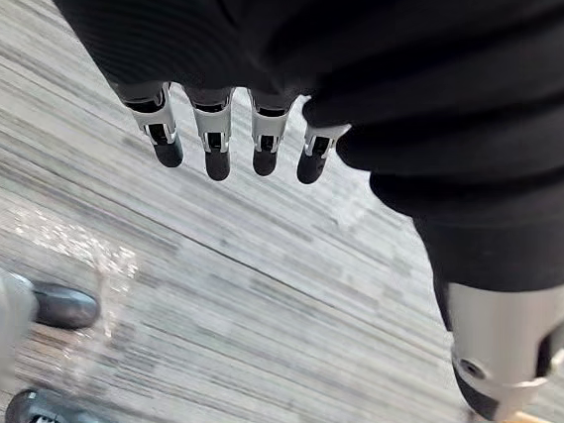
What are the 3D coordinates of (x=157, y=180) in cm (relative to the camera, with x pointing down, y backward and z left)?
(-6.1, -59.1, 24.7)

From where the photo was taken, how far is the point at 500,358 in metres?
0.106

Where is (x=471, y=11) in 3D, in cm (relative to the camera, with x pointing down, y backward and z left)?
(-2.3, -3.5, -2.2)

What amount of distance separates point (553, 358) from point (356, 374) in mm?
697

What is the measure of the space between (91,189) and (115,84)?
529 millimetres

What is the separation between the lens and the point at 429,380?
78.9cm

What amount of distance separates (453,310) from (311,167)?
0.114 meters

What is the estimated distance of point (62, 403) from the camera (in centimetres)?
45.9

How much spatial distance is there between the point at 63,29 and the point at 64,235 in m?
0.389

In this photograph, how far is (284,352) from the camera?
643mm

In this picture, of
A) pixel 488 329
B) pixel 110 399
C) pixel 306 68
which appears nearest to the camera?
pixel 306 68

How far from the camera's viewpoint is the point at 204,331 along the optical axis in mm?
585

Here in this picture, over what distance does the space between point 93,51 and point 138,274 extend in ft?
1.796

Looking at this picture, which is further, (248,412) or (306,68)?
(248,412)

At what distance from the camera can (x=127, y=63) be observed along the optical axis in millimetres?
81

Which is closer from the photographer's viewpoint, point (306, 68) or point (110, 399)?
point (306, 68)

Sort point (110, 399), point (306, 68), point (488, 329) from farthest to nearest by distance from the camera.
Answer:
point (110, 399) → point (488, 329) → point (306, 68)

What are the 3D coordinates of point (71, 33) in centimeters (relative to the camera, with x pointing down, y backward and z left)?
(-33.8, -57.5, 39.9)

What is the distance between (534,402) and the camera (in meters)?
0.945

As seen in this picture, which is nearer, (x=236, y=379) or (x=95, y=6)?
(x=95, y=6)

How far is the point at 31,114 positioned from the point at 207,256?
40.1cm

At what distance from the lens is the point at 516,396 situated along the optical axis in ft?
0.389

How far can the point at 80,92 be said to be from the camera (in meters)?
0.565
